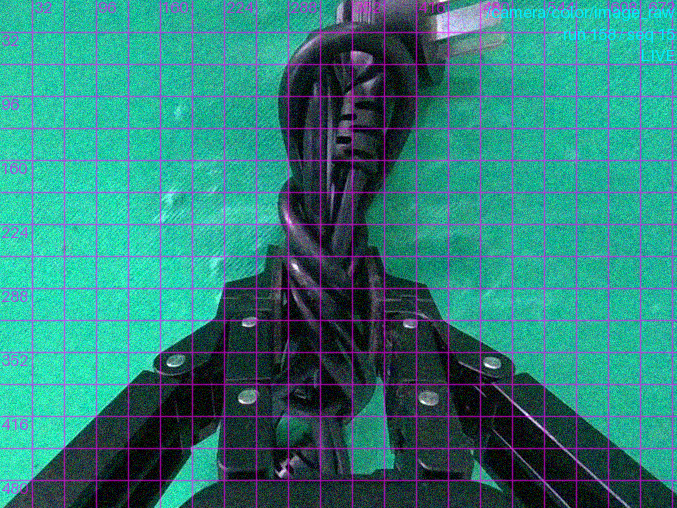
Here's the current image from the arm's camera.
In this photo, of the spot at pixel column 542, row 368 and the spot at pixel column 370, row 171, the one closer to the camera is the spot at pixel column 370, row 171.
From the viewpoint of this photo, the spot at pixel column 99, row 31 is 0.161 metres away.
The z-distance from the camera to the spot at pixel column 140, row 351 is 0.186 metres.
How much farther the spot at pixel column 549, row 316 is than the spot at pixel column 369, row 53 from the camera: 0.048 metres.
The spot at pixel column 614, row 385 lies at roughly 0.185 metres from the camera.
